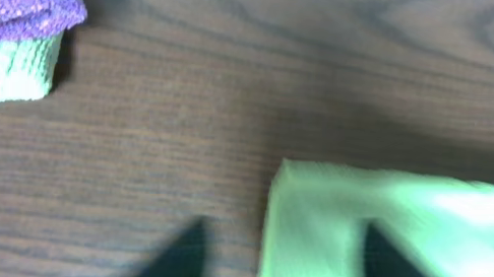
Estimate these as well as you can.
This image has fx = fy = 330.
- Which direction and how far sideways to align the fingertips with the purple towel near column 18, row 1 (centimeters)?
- left by 12.8cm
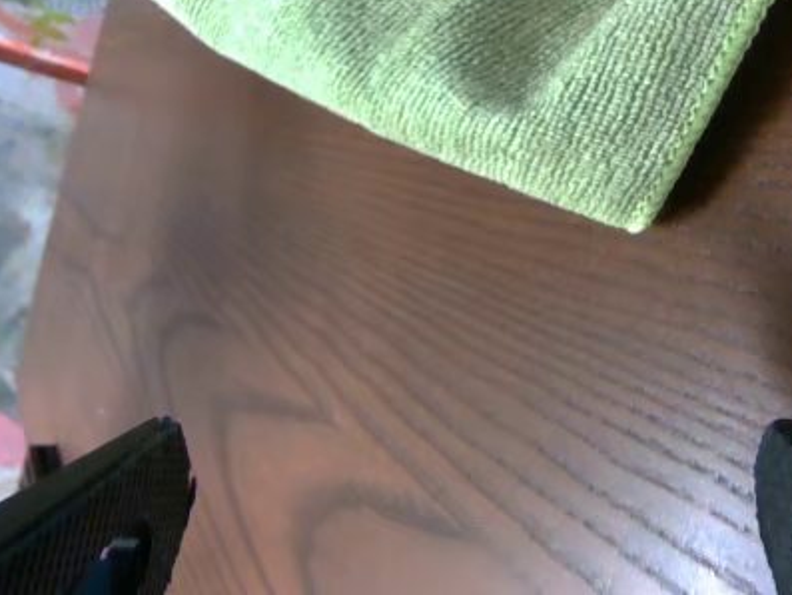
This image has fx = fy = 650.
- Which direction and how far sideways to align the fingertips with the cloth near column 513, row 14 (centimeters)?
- right by 1.1cm
